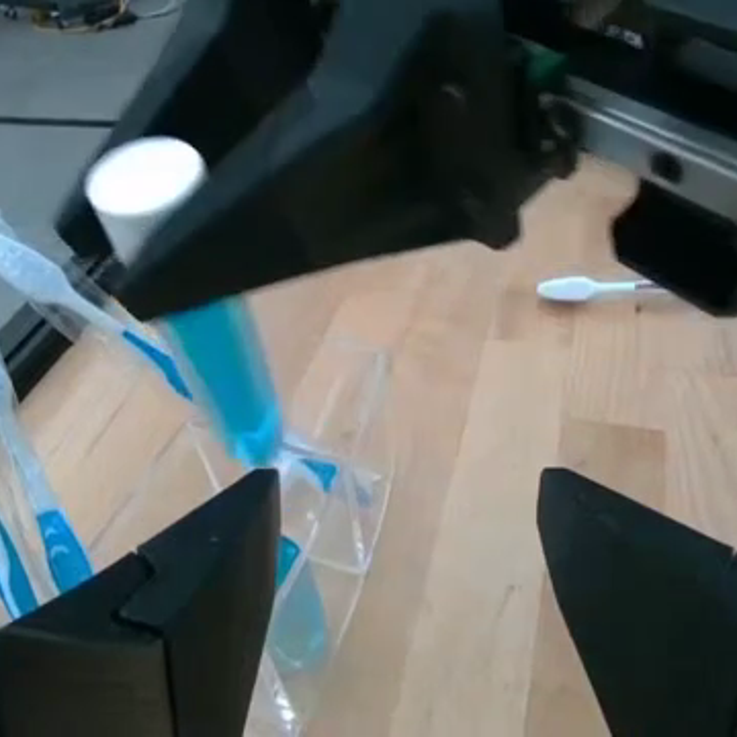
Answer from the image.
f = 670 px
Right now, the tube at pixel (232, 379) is 6.5 cm from the gripper tips.
